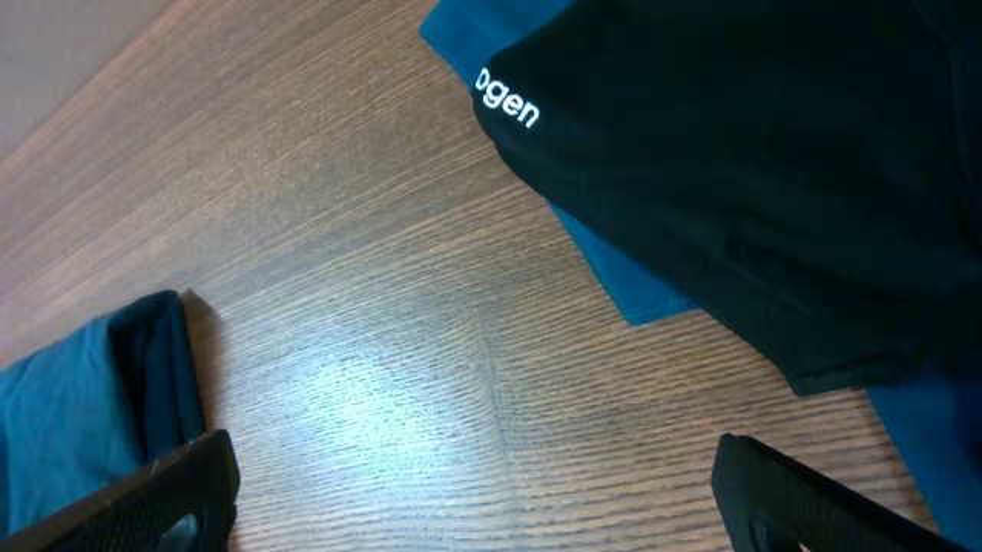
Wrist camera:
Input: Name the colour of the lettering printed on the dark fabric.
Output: White
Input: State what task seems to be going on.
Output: A gripper seems to be handling or folding clothes on a wooden surface.
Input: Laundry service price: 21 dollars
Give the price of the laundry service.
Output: 21 dollars
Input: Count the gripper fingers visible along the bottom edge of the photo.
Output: Two
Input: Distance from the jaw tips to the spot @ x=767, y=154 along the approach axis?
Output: 6.8cm
